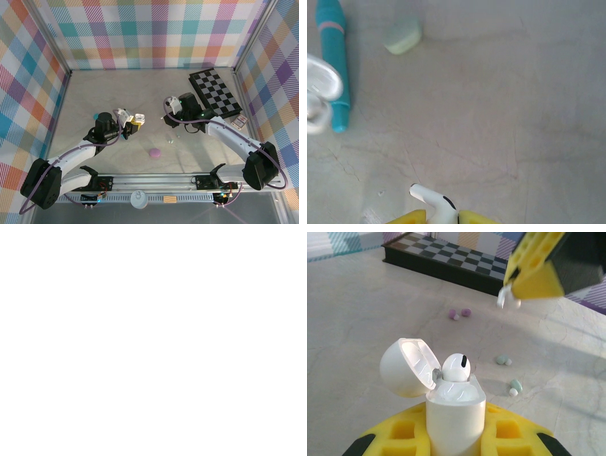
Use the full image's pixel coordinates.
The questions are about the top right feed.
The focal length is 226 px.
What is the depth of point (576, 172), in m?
0.225
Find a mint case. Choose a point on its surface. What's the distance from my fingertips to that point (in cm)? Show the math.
Where the fingertips would meet: pixel (442, 223), depth ≈ 9.3 cm
Mint case: pixel (402, 34), depth ≈ 31.0 cm
Ahead = object depth - fingertip depth = 31.0 - 9.3 = 21.7 cm
Right of the fingertips ≈ -5.1 cm
Down from the fingertips ≈ -17.8 cm
Distance = √(ahead² + right² + down²) = √(21.7² + (-5.1)² + (-17.8)²) = 28.5 cm
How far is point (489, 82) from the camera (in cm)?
28.0
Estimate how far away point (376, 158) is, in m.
0.295
